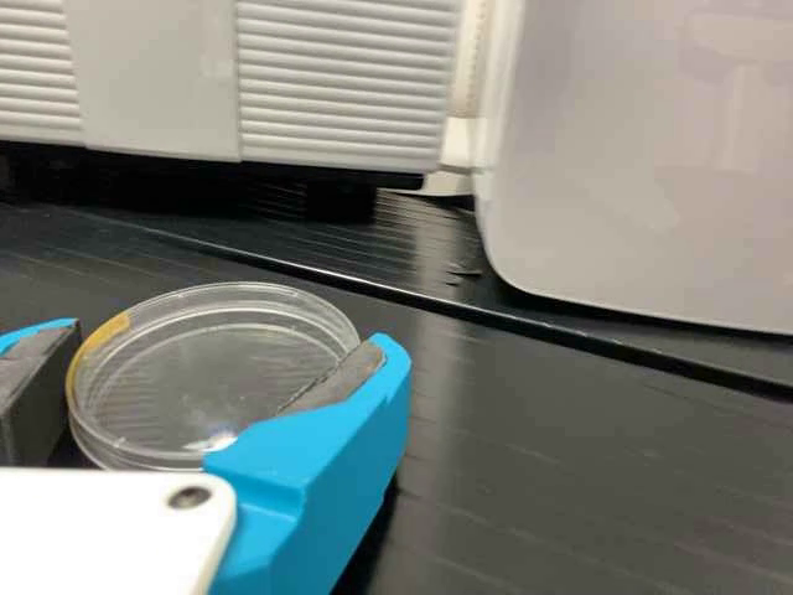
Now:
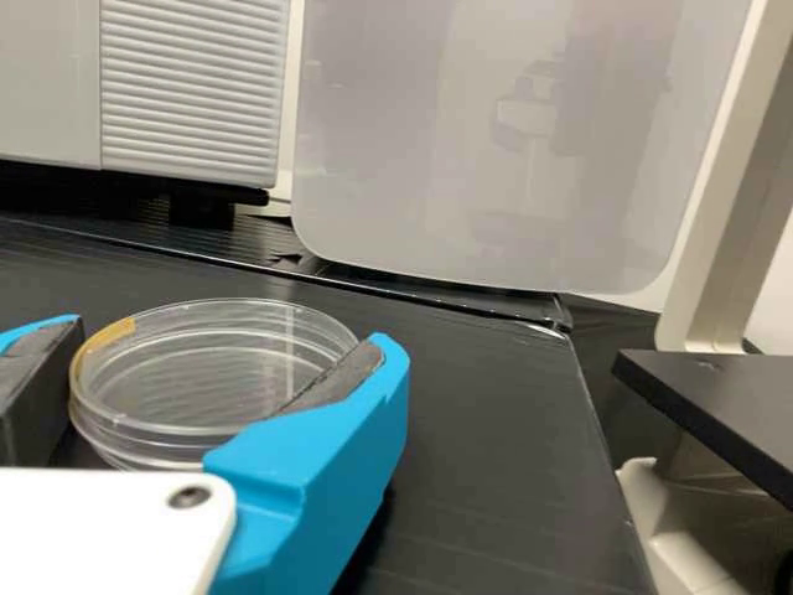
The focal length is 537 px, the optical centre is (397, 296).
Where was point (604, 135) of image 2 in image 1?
out of view
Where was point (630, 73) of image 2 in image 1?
out of view
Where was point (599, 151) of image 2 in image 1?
out of view
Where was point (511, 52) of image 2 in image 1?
out of view
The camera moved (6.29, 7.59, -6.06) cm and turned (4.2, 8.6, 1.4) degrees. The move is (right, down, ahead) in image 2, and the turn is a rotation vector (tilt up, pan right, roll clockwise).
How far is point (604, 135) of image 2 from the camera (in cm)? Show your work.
In image 1: out of view, so can't triangulate
Depth by eye: about 25.4 cm
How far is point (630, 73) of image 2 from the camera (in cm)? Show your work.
In image 1: out of view, so can't triangulate
Depth by eye: about 24.3 cm
